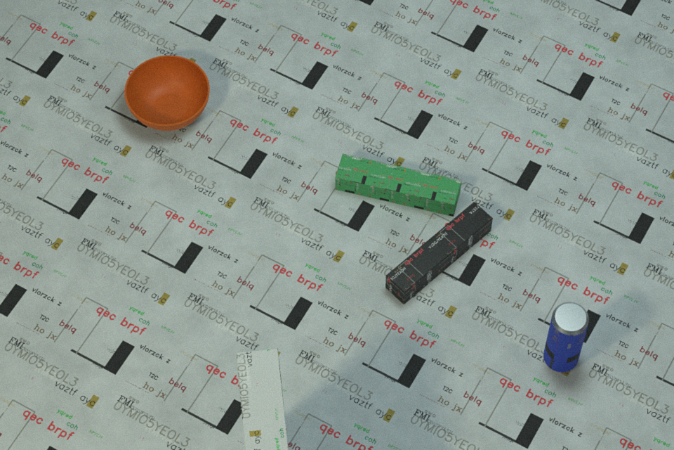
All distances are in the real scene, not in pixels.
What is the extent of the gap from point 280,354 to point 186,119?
0.418 m

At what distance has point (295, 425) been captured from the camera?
8.516ft

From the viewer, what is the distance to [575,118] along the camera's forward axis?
9.391ft

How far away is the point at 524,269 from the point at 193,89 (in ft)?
2.024

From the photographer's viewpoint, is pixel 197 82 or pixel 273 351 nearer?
pixel 273 351

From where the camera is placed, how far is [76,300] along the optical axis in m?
2.700

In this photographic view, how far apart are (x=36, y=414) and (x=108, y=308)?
0.655 ft

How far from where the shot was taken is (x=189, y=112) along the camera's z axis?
2.864m

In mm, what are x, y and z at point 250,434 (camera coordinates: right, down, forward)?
(-111, 267, 2250)

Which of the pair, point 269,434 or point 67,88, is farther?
point 67,88

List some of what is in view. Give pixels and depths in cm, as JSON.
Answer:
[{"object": "box", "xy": [397, 185], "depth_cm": 275.6}, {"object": "bowl", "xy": [167, 92], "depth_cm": 288.5}]

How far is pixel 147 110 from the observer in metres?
2.866

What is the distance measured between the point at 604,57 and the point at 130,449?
1021mm

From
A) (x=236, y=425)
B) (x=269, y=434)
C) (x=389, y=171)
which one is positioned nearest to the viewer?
(x=269, y=434)

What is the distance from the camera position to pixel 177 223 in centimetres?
276.6

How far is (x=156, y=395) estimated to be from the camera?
103.15 inches

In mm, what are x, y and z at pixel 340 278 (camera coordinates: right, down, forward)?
(5, 82, 2718)

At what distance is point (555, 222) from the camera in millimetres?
2766
